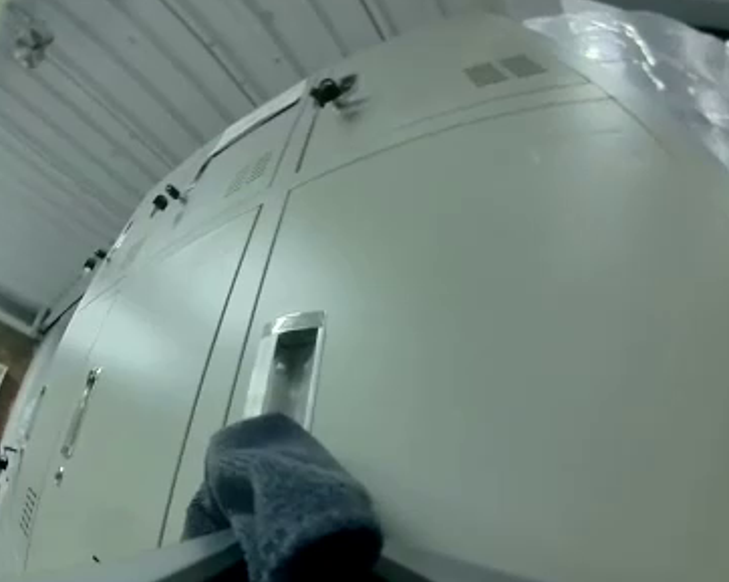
From the handle at <282, 365> to pixel <462, 480> it is 10.0 centimetres.
Relative to the camera, pixel <369, 220> is deeper than the handle at <282, 365> by 4.6 centimetres.
The segment joining pixel <315, 429> and pixel <260, 274> has a length of 12.6 centimetres.
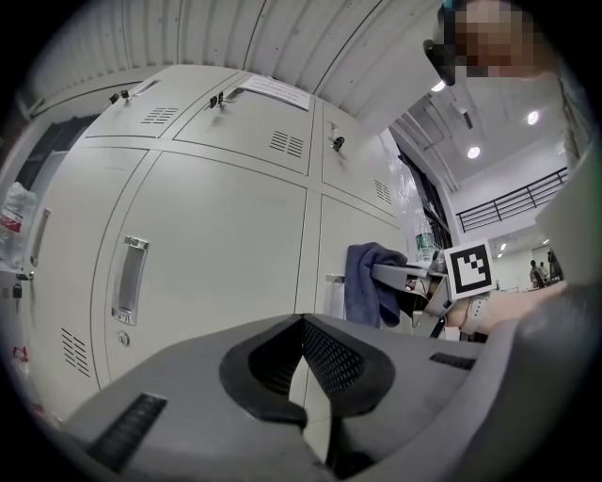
From the cloth at <367, 283> to pixel <292, 207> it is 17.7 centimetres.
Relative to the camera, the cloth at <367, 283> is deeper than pixel <243, 314> by 6.1 centimetres.
The segment joining pixel <227, 300> and pixel <346, 229> has a length of 23.0 centimetres.
